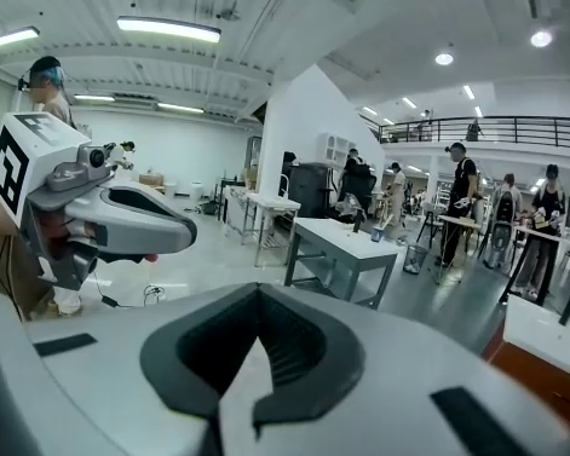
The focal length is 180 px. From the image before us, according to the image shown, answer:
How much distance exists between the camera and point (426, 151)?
15.710 ft

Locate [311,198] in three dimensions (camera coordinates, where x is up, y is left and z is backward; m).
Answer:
(0.398, -0.375, -2.526)

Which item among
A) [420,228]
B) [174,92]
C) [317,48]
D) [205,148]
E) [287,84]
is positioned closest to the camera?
[317,48]

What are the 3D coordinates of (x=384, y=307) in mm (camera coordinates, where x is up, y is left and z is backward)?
(-638, -775, -1345)

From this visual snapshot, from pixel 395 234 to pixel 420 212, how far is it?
319.2 cm

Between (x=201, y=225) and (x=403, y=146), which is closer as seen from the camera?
(x=201, y=225)

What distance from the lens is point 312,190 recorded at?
2498 mm

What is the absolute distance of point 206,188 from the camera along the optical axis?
542.4 cm

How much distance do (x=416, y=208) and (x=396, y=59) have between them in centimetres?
477.2

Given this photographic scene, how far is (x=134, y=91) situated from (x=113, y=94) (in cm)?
113.9

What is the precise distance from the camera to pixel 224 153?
526.9cm

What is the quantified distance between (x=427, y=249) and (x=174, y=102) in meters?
6.480

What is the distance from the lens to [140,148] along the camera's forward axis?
412.0 centimetres

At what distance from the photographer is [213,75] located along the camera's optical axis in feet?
8.271

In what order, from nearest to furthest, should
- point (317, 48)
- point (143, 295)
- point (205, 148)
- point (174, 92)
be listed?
1. point (143, 295)
2. point (317, 48)
3. point (174, 92)
4. point (205, 148)

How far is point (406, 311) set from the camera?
1305 mm

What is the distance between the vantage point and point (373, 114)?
24.857ft

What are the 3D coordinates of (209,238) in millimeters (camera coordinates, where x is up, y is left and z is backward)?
(-190, 1148, -2694)

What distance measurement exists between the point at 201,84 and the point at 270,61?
6.057ft

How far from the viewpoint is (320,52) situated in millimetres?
1535

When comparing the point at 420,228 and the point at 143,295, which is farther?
the point at 420,228

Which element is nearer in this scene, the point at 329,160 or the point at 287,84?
the point at 287,84

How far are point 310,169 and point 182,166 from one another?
440.8cm
